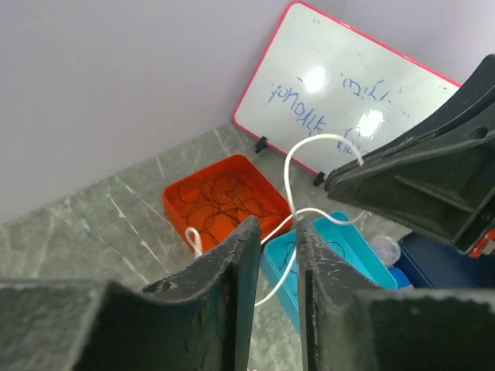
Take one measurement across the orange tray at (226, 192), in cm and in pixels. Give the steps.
True span: about 19.7 cm
Edge pixels: (177, 231), (271, 184)
Apparent span = sqrt((271 - 177)^2 + (231 - 184)^2) = 105 px
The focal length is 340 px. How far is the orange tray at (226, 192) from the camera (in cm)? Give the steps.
Distance from the camera = focal length * true span / apparent span = 340 * 19.7 / 105 = 63.8 cm
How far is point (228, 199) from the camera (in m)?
0.687
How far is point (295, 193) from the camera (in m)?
0.742
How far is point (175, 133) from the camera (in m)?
0.727
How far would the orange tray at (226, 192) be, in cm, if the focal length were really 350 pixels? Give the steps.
Distance from the camera = focal length * true span / apparent span = 350 * 19.7 / 105 = 65.7 cm
